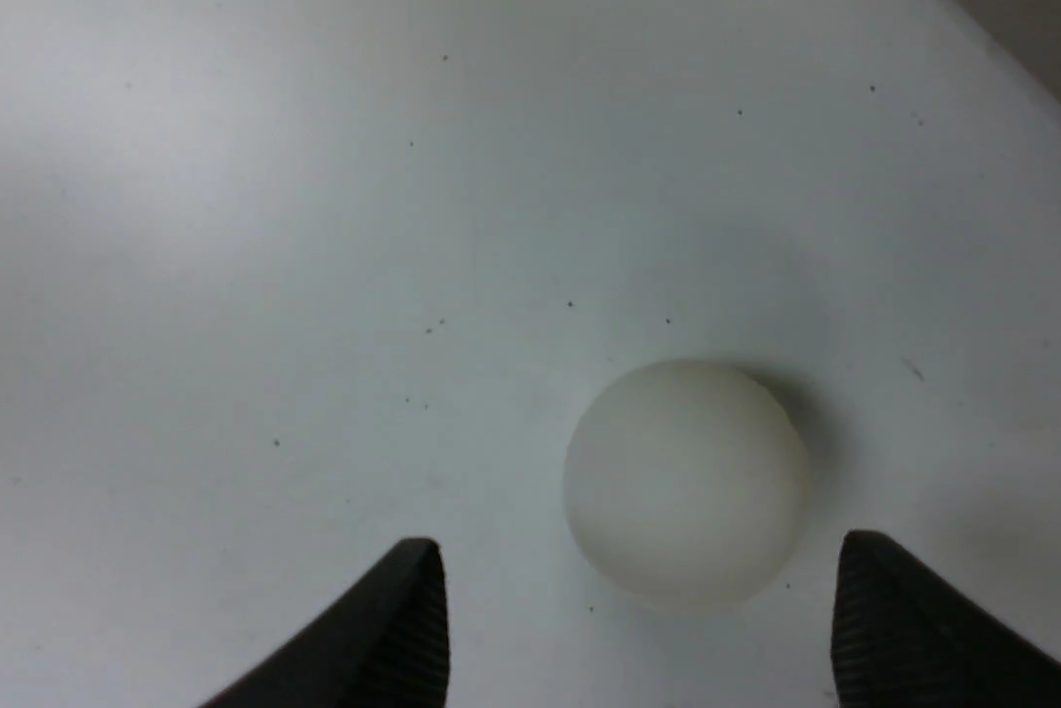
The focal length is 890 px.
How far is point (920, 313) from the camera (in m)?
0.164
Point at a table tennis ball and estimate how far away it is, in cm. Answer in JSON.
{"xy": [688, 460], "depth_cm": 16.3}
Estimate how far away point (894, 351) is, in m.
0.165
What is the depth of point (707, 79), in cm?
15.7
